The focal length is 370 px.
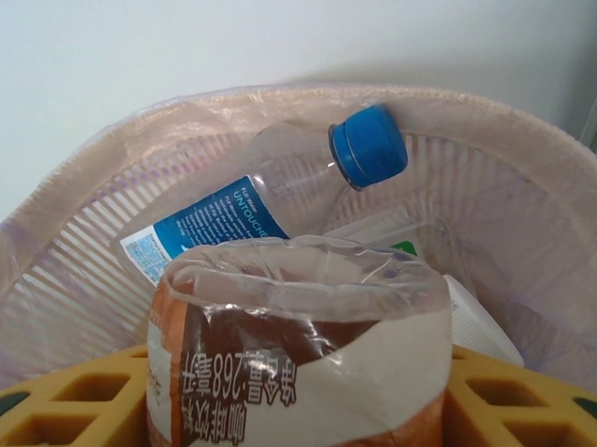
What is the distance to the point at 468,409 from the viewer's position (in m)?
0.06

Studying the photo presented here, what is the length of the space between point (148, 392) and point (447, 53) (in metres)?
0.32

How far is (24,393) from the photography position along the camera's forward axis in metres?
0.07

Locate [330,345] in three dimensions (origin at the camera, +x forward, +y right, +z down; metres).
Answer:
(0.058, 0.005, 0.020)

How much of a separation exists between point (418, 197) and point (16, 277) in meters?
0.20

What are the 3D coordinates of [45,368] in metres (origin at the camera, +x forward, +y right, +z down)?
(0.192, -0.133, 0.078)

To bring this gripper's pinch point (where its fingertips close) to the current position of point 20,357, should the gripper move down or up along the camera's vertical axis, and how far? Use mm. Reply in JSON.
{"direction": "down", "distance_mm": 34}

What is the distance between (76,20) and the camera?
270mm

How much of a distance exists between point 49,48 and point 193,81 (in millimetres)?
110

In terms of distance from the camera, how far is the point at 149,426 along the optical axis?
0.06m

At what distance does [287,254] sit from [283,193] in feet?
0.25

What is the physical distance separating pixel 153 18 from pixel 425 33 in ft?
0.67

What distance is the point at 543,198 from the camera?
0.391ft

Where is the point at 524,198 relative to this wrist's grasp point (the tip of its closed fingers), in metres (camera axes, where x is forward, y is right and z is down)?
(0.033, 0.079, -0.042)

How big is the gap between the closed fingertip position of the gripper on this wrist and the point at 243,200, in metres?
0.07

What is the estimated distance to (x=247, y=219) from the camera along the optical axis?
0.15 m

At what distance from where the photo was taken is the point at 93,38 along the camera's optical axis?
280 millimetres

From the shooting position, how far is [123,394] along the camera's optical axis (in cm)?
6.5

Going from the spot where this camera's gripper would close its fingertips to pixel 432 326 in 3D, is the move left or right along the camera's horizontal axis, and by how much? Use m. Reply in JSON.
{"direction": "right", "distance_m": 0.023}

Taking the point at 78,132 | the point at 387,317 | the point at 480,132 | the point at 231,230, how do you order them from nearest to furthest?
the point at 387,317 → the point at 480,132 → the point at 231,230 → the point at 78,132

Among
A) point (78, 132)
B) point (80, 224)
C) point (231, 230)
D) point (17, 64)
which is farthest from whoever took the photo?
point (78, 132)

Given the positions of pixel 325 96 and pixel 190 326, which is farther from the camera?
pixel 325 96

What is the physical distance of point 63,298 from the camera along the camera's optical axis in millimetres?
202

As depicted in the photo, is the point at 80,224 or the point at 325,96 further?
the point at 80,224

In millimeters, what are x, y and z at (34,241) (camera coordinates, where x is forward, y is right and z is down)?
(189, -136, 11)

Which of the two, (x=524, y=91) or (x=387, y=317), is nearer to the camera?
(x=387, y=317)

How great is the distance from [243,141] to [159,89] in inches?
6.41
